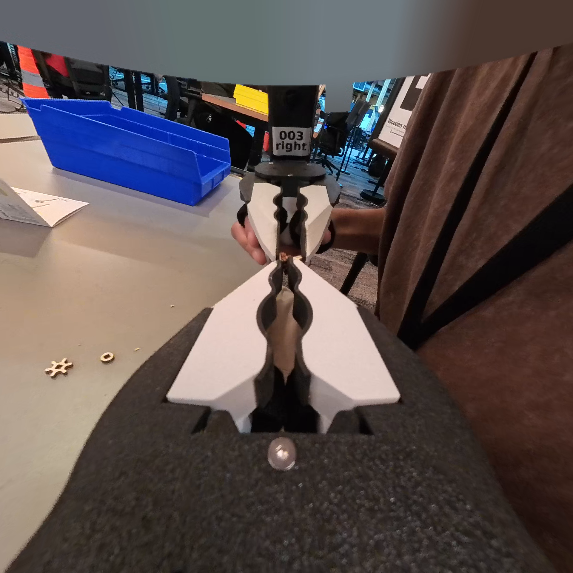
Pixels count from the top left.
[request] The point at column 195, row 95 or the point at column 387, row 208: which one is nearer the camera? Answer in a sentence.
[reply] Measured from the camera, the closer of the point at column 195, row 95 and the point at column 387, row 208 is the point at column 387, row 208.
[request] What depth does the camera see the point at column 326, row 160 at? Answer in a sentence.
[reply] The estimated depth of the point at column 326, row 160 from the camera is 429.3 cm.
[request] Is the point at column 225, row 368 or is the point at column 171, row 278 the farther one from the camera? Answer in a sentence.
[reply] Ranking the point at column 225, row 368 and the point at column 171, row 278 by depth, the farther comes out as the point at column 171, row 278.
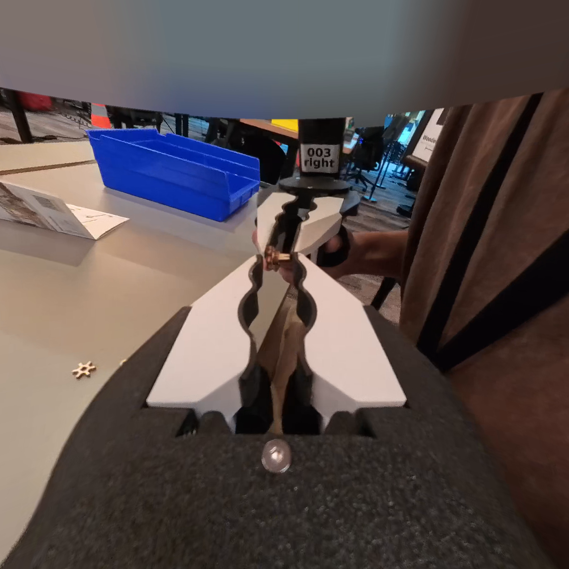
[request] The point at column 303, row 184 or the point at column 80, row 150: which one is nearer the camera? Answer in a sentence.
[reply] Measured from the camera, the closer of the point at column 303, row 184 and the point at column 80, row 150 is the point at column 303, row 184.
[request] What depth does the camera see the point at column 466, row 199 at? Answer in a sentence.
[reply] The estimated depth of the point at column 466, row 199 from the camera is 20.0 cm.
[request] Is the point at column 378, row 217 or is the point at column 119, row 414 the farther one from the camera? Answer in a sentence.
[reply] Ranking the point at column 378, row 217 and the point at column 119, row 414 by depth, the farther comes out as the point at column 378, row 217.
